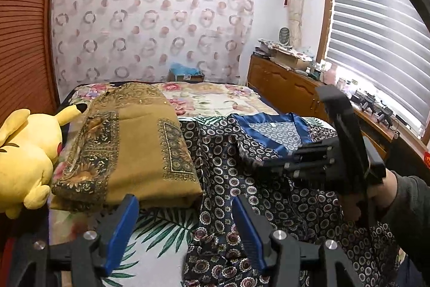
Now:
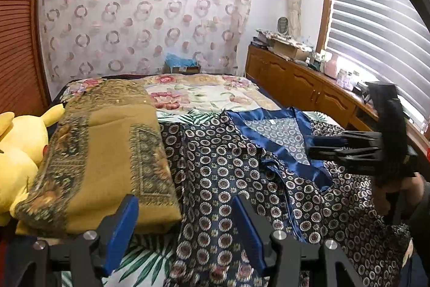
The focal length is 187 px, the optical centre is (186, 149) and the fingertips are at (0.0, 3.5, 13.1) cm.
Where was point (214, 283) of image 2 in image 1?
[231, 245]
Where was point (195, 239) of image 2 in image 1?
[213, 212]
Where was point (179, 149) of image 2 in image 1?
[197, 141]
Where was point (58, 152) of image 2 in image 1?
[91, 140]
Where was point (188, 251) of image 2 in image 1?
[208, 219]
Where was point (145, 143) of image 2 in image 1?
[171, 134]
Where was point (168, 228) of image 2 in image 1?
[191, 202]
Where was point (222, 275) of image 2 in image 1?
[237, 238]
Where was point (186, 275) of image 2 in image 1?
[208, 236]
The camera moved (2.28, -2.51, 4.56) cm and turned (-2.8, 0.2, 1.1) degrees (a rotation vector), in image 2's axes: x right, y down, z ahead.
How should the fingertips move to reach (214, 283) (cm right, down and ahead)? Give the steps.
In image 1: (231, 245)
Lens distortion: too large to triangulate
Depth ≈ 13.0 cm
Right of the camera ≈ 2.4 cm
Down from the camera ≈ 11.6 cm
From the fingertips = (right, down, depth) − fingertips = (2.4, 11.6, 13.0) − (0.0, 3.5, 13.1) = (2.4, 8.1, -0.1) cm
Would closing now pinch that exact spot? no
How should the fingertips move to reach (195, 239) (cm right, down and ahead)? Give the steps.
In image 1: (213, 212)
Lens distortion: too large to triangulate
Depth ≈ 16.7 cm
Right of the camera ≈ 0.9 cm
Down from the camera ≈ 8.8 cm
From the fingertips = (right, down, depth) − fingertips = (0.9, 8.8, 16.7) − (0.0, 3.5, 13.1) = (0.9, 5.3, 3.6) cm
Would closing now pinch that exact spot? no
